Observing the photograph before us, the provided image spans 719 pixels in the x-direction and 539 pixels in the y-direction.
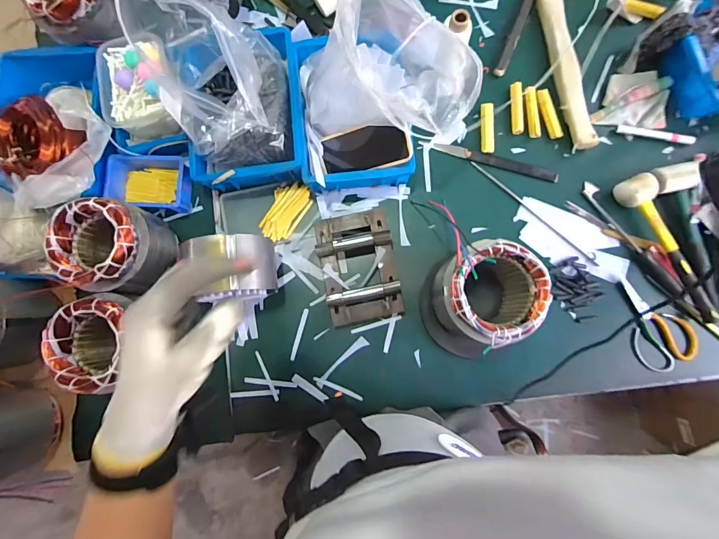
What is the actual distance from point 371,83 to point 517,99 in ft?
1.271

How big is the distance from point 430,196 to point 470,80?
0.229 metres

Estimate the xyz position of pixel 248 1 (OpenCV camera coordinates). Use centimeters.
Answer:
(-23.6, -57.3, 81.5)

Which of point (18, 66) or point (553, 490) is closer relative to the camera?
point (553, 490)

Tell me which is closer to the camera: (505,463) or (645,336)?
(505,463)

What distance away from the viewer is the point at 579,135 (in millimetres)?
723

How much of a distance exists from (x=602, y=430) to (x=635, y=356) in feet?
3.069

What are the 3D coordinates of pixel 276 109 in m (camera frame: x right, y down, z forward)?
(-0.145, -0.278, 0.664)

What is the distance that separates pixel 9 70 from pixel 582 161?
1.124m

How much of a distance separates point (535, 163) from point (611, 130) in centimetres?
16.7

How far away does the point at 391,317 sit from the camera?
724 mm

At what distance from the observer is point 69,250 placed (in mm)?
607

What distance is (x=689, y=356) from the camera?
0.696 m

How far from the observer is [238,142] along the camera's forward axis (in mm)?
676

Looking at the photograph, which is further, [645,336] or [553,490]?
[645,336]

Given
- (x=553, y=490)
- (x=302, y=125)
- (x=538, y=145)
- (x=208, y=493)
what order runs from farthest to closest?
(x=208, y=493), (x=538, y=145), (x=302, y=125), (x=553, y=490)

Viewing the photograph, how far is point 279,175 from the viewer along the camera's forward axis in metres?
0.750

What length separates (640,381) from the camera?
713 mm

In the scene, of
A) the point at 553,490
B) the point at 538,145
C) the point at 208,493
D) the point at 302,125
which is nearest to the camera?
the point at 553,490

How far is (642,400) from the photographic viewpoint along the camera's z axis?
1445 millimetres

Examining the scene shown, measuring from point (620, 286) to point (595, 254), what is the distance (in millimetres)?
73

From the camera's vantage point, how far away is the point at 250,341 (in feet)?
2.368

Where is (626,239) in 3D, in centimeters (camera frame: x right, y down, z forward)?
(50.6, -5.7, 72.3)
